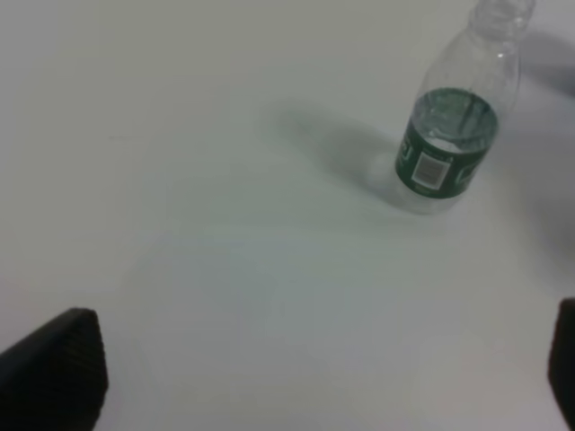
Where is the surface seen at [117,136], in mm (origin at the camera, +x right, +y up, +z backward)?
(-149, 69, -464)

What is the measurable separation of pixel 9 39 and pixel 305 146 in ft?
1.003

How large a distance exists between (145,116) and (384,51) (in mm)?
240

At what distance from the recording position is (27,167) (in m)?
0.443

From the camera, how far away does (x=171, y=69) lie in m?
0.510

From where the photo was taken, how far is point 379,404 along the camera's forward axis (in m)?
0.350

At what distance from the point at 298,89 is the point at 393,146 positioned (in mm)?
105

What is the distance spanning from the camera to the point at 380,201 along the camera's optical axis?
44.0cm

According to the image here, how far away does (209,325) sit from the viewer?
375mm

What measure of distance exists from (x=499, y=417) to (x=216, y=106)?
1.088ft

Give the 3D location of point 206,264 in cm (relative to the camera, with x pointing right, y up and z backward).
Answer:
(-6.4, -3.4, -40.3)

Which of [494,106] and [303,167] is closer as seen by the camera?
[494,106]

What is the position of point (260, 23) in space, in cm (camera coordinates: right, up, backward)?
(-3.2, 19.7, -55.3)

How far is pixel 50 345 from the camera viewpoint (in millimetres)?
104

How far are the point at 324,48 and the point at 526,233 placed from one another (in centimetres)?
25.7

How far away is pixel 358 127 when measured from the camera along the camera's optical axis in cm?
48.1

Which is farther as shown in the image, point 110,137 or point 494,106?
point 110,137

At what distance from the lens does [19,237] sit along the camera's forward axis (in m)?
0.407

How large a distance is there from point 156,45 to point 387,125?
0.770ft

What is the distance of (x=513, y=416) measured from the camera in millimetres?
350

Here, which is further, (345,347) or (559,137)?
(559,137)
